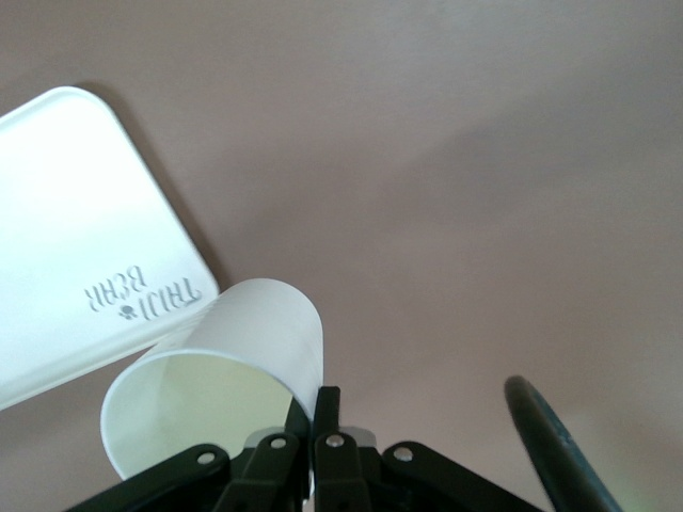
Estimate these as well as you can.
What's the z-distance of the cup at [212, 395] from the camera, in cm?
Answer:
18.8 cm
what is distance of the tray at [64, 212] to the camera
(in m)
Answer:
0.347 m
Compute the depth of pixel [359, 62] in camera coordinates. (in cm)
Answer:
31.3 cm
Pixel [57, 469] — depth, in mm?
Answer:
456 mm
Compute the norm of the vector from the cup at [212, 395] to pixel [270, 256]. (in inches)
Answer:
7.5 in
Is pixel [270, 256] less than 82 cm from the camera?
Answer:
yes
